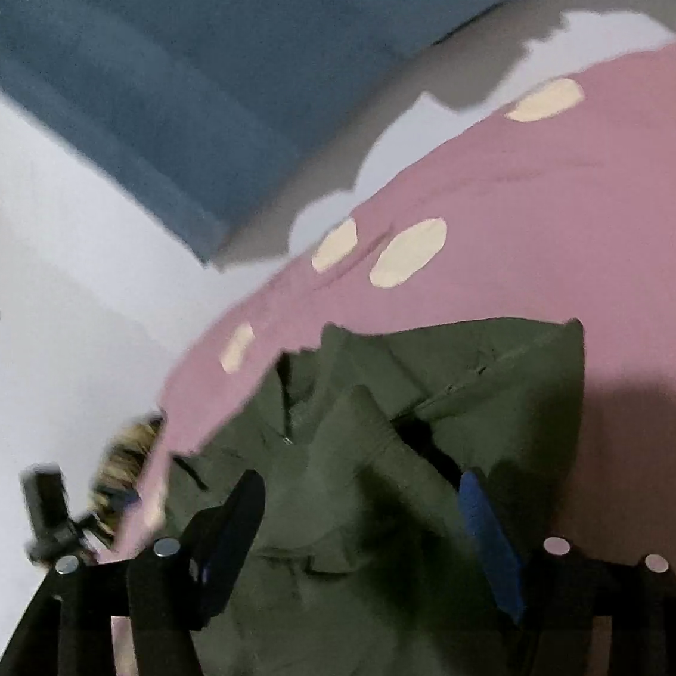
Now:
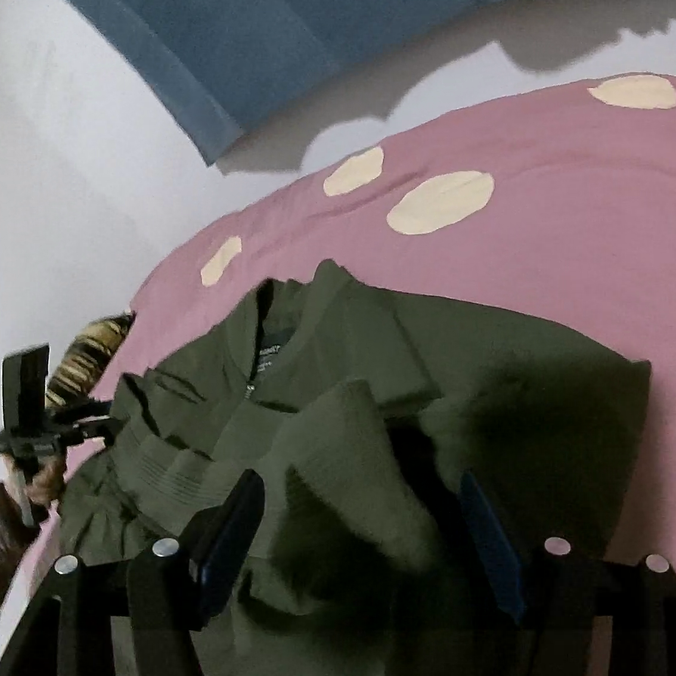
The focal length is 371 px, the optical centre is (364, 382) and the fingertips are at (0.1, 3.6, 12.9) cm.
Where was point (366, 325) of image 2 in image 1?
[369, 364]
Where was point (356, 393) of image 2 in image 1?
[360, 394]
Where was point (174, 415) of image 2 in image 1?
[224, 479]
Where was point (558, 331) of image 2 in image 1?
[510, 324]
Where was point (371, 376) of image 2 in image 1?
[372, 386]
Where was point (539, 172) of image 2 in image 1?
[481, 203]
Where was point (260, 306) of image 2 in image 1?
[281, 376]
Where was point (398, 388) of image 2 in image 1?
[400, 402]
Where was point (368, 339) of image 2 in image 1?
[372, 375]
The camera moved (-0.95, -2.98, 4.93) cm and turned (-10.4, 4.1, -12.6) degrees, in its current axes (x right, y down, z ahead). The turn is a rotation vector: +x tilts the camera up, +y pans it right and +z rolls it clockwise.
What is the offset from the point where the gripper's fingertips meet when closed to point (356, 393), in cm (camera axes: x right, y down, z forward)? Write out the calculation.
Match in image 1: (360, 394)
Lens distortion: small
Corrected for the turn = (360, 394) rotated by (10.4, -4.1, 12.6) degrees = (338, 323)
Parallax in y = 323 − 393 = -70 px
Pixels from centre = 323 − 382 = -59 px
Depth = (focal length × move down − pixels from centre × move ahead) / parallax = (371 × (-2.98) − (-59) × 4.93) / (-70) = (-1105.58 − (-290.87)) / (-70) = -814.71 / (-70) = 11.6 cm
Right of the camera = (x − centre x) × depth / focal length = (356 − 364) × 11.6 / 371 = -0.3 cm
Down from the camera = (y − centre y) × depth / focal length = (393 − 382) × 11.6 / 371 = 0.3 cm
From the fingertips = (right, down, depth) − fingertips = (-0.3, 0.3, 11.6) − (0.1, 3.6, 12.9) = (-0.4, -3.3, -1.3) cm
Would closing now pinch that exact spot? no
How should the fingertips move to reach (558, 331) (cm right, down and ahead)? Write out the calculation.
Match in image 1: (510, 324)
Lens distortion: too large to triangulate
Depth ≈ 15.0 cm
Right of the camera ≈ 8.8 cm
Down from the camera ≈ -2.3 cm
From the fingertips = (right, down, depth) − fingertips = (8.8, -2.3, 15.0) − (0.1, 3.6, 12.9) = (8.7, -5.9, 2.1) cm
Would closing now pinch that exact spot? no
